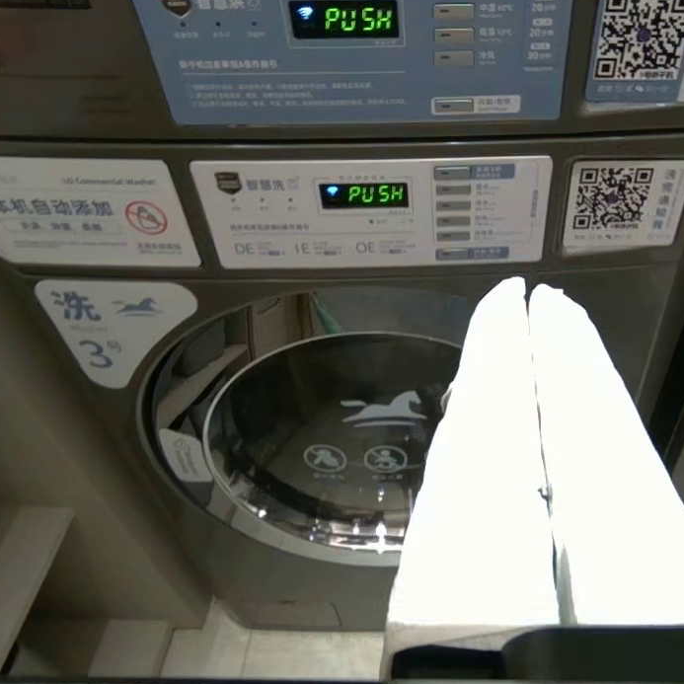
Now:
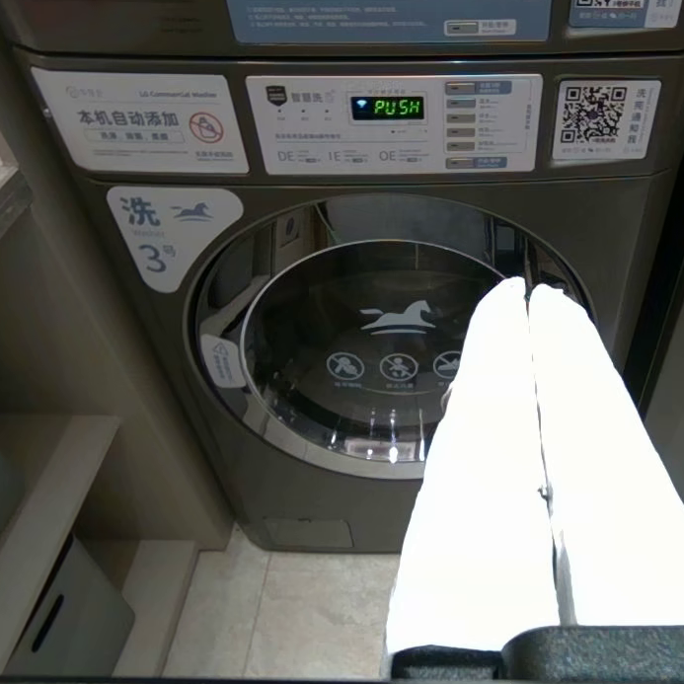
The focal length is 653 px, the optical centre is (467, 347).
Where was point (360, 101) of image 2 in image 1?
[331, 188]
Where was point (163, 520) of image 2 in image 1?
[130, 601]
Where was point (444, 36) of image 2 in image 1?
[431, 114]
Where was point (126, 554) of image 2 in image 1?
[91, 635]
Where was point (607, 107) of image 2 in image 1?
[629, 190]
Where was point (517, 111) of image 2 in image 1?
[521, 197]
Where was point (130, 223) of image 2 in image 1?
[66, 318]
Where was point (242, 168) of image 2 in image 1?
[192, 261]
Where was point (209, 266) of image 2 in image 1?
[162, 362]
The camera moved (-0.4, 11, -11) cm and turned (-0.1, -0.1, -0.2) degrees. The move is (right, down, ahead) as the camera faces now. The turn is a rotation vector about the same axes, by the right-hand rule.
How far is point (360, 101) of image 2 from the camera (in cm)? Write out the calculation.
Match in image 1: (331, 188)
Lens distortion: small
With the camera's turn undone = (331, 188) rotated by (0.1, 0.1, 0.2) degrees = (333, 186)
Disparity in y = 186 - 101 = 85 px
Pixels from centre = 186 - 347 = -161 px
Depth = (focal length * move down - pixels from centre * move ahead) / disparity = (653 * 11 - (-161) * (-11)) / 85 = (7183 - 1771) / 85 = 5412 / 85 = 63.7 cm
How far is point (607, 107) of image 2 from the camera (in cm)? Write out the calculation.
Match in image 1: (629, 190)
Lens distortion: small
With the camera's turn undone = (629, 190) rotated by (0.1, 0.1, 0.2) degrees = (631, 189)
Disparity in y = 189 - 107 = 82 px
Pixels from centre = 189 - 347 = -158 px
Depth = (focal length * move down - pixels from centre * move ahead) / disparity = (653 * 11 - (-158) * (-11)) / 82 = (7183 - 1738) / 82 = 5445 / 82 = 66.4 cm
